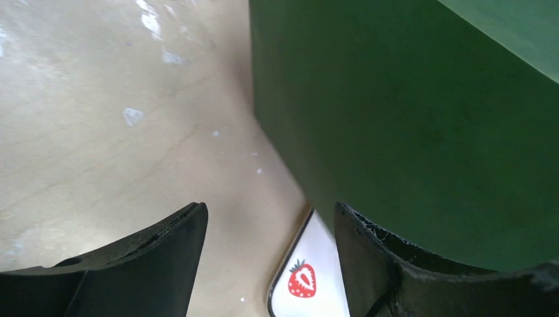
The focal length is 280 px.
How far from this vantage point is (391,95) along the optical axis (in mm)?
148

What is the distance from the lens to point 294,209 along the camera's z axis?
38.7cm

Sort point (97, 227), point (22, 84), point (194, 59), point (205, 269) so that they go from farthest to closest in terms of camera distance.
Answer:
point (205, 269), point (194, 59), point (97, 227), point (22, 84)

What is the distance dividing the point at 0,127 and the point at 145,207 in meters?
0.128

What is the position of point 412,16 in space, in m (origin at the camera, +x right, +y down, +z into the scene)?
(0.056, -0.062, 0.121)

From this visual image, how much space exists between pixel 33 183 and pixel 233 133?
7.33 inches

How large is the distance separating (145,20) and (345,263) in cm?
27.9

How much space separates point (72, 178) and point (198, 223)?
0.193 metres

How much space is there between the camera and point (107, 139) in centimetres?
26.3

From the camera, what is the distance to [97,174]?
10.28 inches

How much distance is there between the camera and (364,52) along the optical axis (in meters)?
0.151

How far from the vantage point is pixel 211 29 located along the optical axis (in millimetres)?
301

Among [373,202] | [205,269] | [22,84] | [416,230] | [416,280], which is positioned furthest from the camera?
[205,269]

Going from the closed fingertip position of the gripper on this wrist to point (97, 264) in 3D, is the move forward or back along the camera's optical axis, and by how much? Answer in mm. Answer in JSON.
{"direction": "back", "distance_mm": 80}

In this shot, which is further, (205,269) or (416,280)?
(205,269)

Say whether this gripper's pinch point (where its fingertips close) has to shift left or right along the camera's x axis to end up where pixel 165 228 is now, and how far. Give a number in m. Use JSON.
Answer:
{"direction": "left", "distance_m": 0.035}

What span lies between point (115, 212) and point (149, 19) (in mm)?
189

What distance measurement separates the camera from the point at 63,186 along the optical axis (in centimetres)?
24.9

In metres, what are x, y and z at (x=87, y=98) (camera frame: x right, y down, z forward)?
(-0.175, -0.056, 0.251)

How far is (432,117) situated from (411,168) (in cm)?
3.6

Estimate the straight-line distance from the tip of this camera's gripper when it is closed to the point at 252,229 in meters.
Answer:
0.218

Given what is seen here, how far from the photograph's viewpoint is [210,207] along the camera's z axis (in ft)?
1.060

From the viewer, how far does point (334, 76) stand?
7.10 inches

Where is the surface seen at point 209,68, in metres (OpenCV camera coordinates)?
(-0.080, -0.100, 0.305)

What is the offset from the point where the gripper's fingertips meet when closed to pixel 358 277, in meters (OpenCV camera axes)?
(0.036, 0.020, -0.042)

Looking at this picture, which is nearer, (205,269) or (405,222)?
(405,222)
